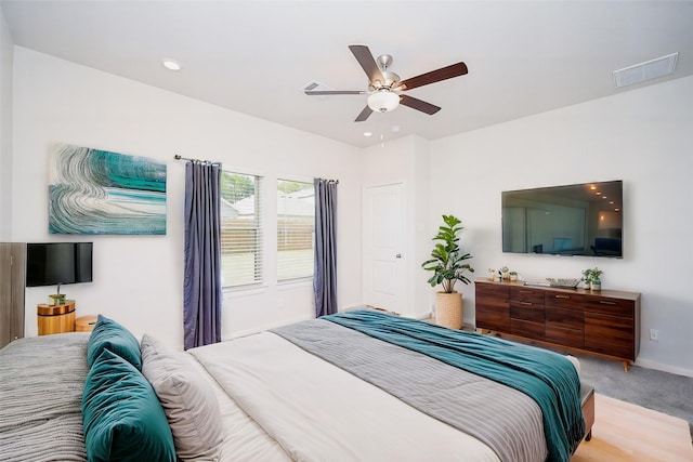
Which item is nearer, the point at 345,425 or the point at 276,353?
the point at 345,425

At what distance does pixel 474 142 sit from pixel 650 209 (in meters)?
2.13

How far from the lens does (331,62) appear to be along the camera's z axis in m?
2.79

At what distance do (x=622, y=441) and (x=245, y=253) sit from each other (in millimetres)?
3905

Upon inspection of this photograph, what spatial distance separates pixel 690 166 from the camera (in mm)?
3014

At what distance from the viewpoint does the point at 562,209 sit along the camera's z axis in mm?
3652

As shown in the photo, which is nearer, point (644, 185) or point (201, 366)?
point (201, 366)

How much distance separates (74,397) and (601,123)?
4855mm

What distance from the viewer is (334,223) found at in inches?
193

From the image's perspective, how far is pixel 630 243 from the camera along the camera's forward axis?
3316 mm

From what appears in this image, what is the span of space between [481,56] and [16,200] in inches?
161

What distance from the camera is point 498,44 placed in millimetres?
2537

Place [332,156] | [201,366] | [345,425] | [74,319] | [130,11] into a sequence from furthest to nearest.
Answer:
1. [332,156]
2. [74,319]
3. [130,11]
4. [201,366]
5. [345,425]

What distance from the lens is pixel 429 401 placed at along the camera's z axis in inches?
54.6

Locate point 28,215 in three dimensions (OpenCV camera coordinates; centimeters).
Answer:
(-268, -13, 265)

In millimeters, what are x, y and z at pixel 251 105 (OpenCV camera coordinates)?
(-1135, -1505, 3758)

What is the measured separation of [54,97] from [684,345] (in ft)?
20.6

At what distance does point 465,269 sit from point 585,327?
1.71 meters

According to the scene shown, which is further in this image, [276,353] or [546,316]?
[546,316]

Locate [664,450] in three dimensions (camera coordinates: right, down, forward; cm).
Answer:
(196, 136, 193)

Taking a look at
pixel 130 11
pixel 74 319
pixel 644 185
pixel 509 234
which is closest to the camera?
pixel 130 11

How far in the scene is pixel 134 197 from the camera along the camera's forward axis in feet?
10.3

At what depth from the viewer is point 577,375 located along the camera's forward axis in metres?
1.82
